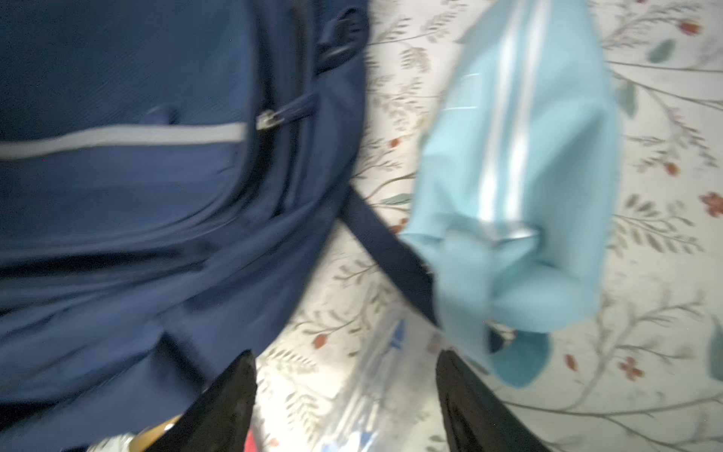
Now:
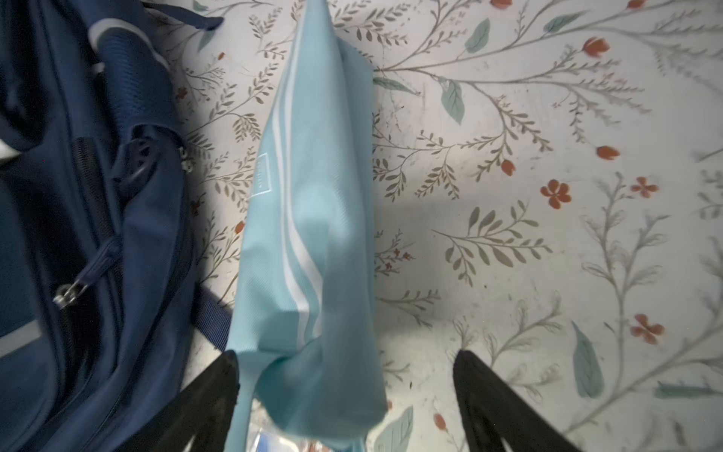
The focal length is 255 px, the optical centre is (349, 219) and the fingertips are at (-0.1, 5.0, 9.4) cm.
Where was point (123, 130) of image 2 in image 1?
[330, 8]
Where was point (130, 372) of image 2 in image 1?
[294, 226]
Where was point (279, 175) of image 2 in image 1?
[499, 95]
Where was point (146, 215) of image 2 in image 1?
[343, 87]
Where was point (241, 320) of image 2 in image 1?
[424, 209]
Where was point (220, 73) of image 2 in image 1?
[397, 4]
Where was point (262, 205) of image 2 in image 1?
[459, 119]
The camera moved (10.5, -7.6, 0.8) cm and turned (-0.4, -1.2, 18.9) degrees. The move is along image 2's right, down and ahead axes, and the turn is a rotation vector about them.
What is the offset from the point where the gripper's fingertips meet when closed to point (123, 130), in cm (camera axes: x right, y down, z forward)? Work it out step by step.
Match in image 1: (330, 8)
Lens distortion: small
With the camera's turn undone = (330, 8) rotated by (0.4, 1.2, -18.9) degrees = (268, 23)
Shift in x = 268 - 123 = 145 px
Pixels from centre = 268 - 349 = -81 px
Depth = (focal length · move right - pixels from centre · move ahead) / shift = (255 · 10.5 - (-81) · 0.8) / 145 = (2677.5 - (-64.8)) / 145 = 2742.3 / 145 = 18.9 cm
Right of the camera ≈ -16.8 cm
Down from the camera ≈ -6.2 cm
From the fingertips = (right, down, depth) - fingertips = (-16.8, -6.2, 18.9) - (-0.1, 5.0, 9.4) = (-16.7, -11.2, 9.5) cm
Would the fingertips close on that exact spot? no
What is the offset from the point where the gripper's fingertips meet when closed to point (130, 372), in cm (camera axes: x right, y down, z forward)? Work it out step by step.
Match in image 1: (294, 226)
Lens distortion: small
With the camera's turn undone = (294, 226) rotated by (0.4, 1.2, -18.9) degrees = (304, 241)
Shift in x = 304 - 130 = 174 px
Pixels from centre = 304 - 349 = -45 px
Depth = (focal length · move right - pixels from centre · move ahead) / shift = (255 · 10.5 - (-45) · 0.8) / 174 = (2677.5 - (-36)) / 174 = 2713.5 / 174 = 15.6 cm
Right of the camera ≈ -13.4 cm
Down from the camera ≈ 8.8 cm
From the fingertips = (right, down, depth) - fingertips = (-13.4, 8.8, 15.6) - (-0.1, 5.0, 9.4) = (-13.3, 3.8, 6.2) cm
Would the fingertips close on that exact spot? no
